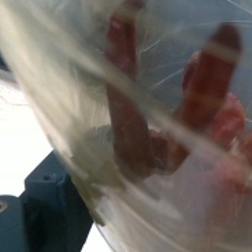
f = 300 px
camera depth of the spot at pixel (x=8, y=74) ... 256 millimetres
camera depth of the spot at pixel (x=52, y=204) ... 73 millimetres
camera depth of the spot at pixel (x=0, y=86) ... 247 millimetres
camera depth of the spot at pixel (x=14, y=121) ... 222 millimetres
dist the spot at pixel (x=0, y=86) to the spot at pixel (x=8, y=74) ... 14 millimetres
